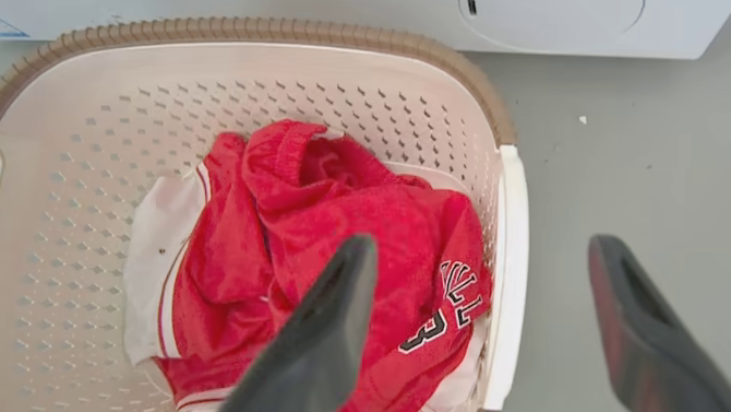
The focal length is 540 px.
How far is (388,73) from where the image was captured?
0.32 meters

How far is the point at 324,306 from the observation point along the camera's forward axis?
0.10m

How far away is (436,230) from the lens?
0.36m

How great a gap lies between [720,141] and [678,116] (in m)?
0.04

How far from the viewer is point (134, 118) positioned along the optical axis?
16.11 inches

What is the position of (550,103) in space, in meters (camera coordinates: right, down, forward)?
(0.144, -0.082, 0.410)

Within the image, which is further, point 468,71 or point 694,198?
point 694,198

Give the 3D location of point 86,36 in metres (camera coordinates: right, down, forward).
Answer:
(-0.158, -0.097, 0.344)

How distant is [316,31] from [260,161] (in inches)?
4.26

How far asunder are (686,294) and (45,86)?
0.43m

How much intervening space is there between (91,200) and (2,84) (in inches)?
3.77

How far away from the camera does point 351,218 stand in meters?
0.36

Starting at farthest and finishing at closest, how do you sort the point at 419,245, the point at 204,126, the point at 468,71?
the point at 204,126, the point at 419,245, the point at 468,71

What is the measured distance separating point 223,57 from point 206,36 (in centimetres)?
1.6

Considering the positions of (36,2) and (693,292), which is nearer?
(693,292)

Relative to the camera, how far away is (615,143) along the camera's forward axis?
15.27 inches

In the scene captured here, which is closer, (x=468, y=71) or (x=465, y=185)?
(x=468, y=71)

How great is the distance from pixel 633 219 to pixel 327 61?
24.0cm

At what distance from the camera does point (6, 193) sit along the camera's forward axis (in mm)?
362

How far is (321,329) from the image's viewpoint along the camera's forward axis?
9.6 cm

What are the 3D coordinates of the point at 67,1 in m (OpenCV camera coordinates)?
(-0.216, -0.150, 0.442)

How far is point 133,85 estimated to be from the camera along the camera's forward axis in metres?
0.38

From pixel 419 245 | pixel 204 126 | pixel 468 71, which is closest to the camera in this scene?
pixel 468 71
